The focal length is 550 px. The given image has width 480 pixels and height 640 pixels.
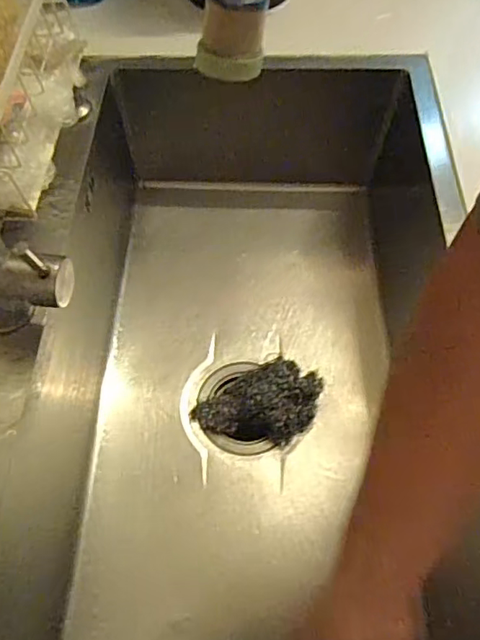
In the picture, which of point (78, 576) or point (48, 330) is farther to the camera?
point (78, 576)

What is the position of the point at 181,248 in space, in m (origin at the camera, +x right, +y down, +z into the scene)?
(-0.084, -0.100, 0.743)

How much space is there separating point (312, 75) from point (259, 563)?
539 mm

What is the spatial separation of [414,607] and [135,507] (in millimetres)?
285

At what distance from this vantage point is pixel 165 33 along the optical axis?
672 millimetres

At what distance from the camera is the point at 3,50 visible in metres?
0.456

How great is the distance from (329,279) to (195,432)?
26.8 centimetres

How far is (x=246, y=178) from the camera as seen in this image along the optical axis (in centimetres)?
77.8

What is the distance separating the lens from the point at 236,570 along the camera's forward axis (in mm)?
558

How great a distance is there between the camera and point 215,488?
0.594 m

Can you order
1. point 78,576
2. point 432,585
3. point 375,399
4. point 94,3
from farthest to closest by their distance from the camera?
1. point 94,3
2. point 375,399
3. point 78,576
4. point 432,585

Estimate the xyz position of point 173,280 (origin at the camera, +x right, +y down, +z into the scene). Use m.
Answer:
(-0.090, -0.054, 0.709)

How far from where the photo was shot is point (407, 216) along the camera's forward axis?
76.3 cm

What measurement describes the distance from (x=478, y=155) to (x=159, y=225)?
1.821 ft

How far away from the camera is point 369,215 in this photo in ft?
2.520

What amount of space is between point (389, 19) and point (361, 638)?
2.630ft

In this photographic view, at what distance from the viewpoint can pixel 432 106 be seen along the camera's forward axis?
0.687 meters

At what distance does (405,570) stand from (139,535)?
271mm

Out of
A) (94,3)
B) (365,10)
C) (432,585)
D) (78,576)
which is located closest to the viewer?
(432,585)

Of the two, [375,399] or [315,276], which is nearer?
[375,399]

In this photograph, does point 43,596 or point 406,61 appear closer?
point 43,596

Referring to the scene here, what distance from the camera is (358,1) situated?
2.583 ft

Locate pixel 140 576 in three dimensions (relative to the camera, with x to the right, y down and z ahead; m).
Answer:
(-0.101, 0.249, 0.544)
